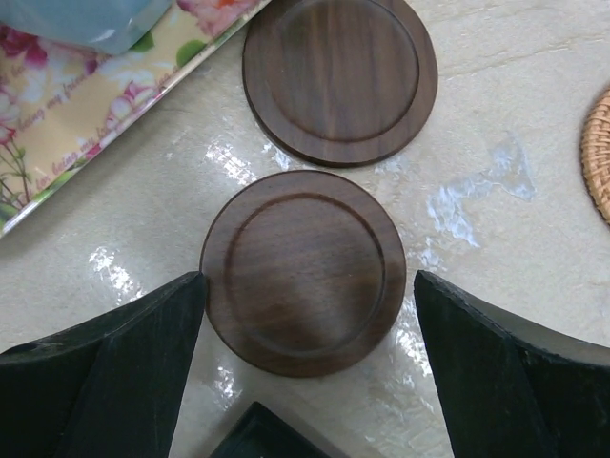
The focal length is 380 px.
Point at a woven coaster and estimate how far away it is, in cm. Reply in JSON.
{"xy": [596, 134], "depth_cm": 17.8}
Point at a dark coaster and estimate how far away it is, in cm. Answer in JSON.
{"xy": [303, 266], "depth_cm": 16.4}
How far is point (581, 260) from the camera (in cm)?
18.0
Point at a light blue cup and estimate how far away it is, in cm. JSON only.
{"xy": [107, 26], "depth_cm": 13.9}
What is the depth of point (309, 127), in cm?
16.7
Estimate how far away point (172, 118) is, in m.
0.17
